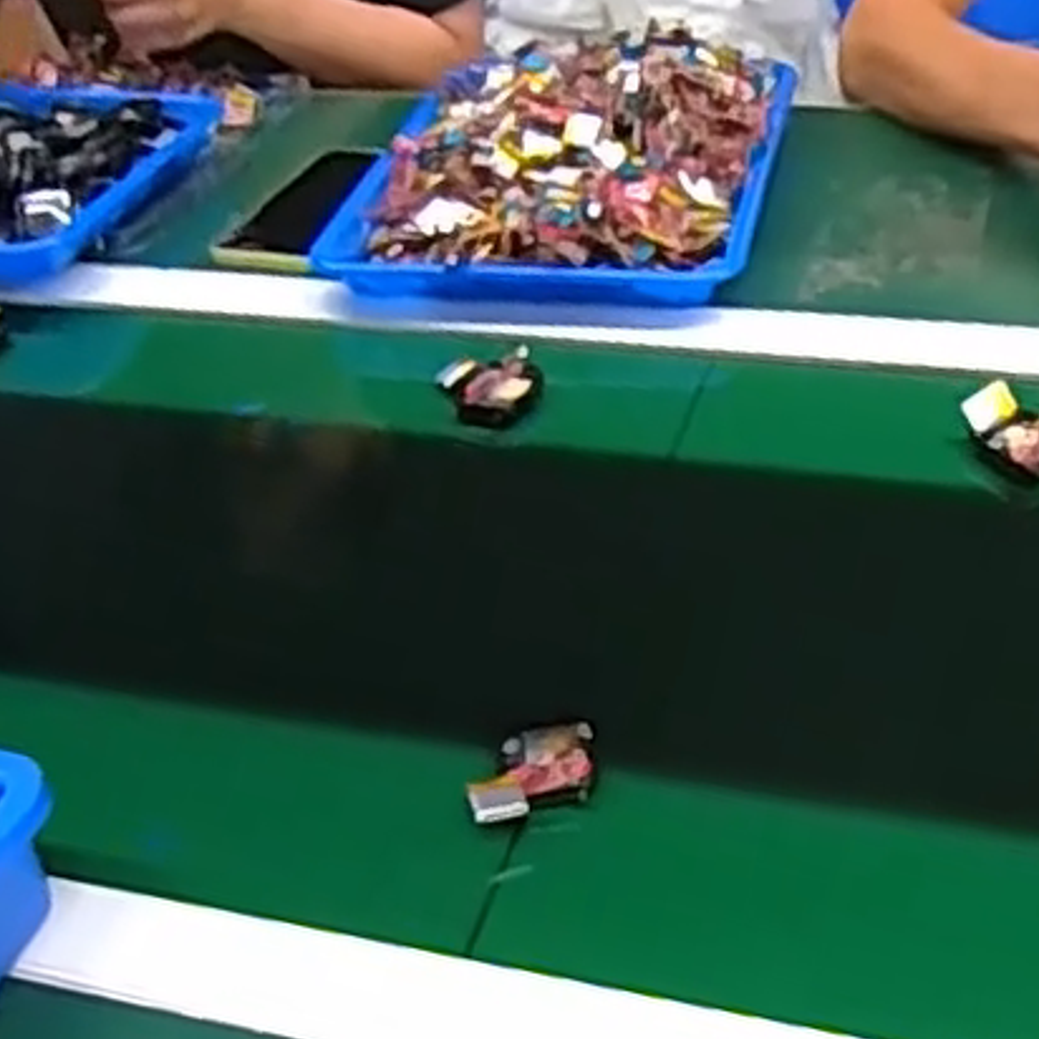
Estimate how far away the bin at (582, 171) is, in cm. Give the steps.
Endpoints: (329, 222), (760, 222)
Actual size ≈ 26.5 cm
Size in pixels = 760 − 329 = 431 px
Focal length ≈ 1470 px
Distance from the camera = focal length × actual size / size in pixels = 1470 × 26.5 / 431 = 90.4 cm
